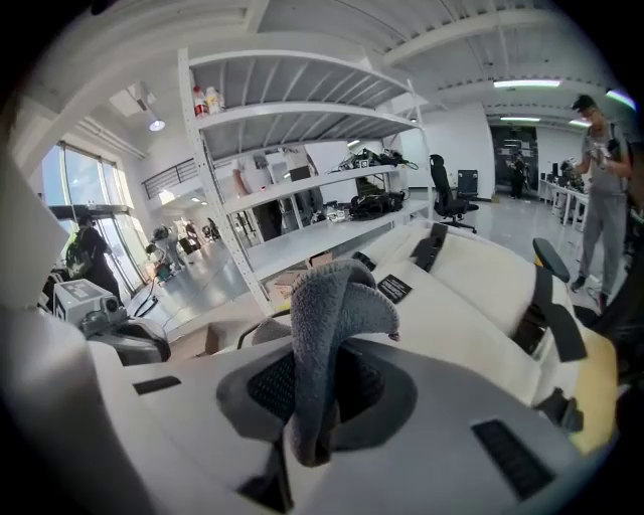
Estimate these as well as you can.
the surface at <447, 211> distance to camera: 1.686m
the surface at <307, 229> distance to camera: 1.304m
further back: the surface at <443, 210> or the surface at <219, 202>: The surface at <443, 210>
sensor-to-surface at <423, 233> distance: 0.239m
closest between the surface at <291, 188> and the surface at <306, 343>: The surface at <306, 343>
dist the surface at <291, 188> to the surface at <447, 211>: 2.141m
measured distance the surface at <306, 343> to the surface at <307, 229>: 1.275m
